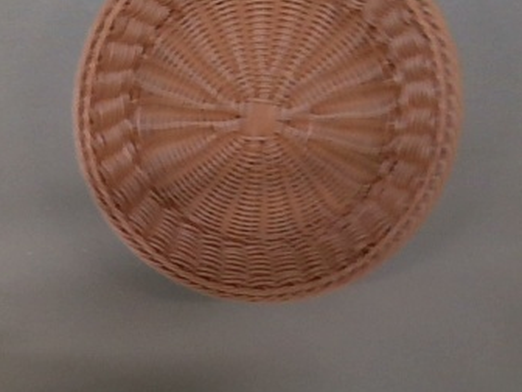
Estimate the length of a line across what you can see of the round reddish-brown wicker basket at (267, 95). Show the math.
True size: about 28.8 cm
Edges: (75, 105), (460, 105)
Size in pixels = 460 - 75 = 385 px
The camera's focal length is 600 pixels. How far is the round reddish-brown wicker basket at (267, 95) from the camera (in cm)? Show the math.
Distance = focal length * true size / size in pixels = 600 * 28.8 / 385 = 44.9 cm
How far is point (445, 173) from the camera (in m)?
0.46
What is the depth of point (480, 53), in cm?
48.4
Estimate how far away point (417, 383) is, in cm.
58.5
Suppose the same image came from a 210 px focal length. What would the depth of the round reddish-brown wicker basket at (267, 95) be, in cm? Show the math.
Distance = focal length * true size / size in pixels = 210 * 28.8 / 385 = 15.7 cm
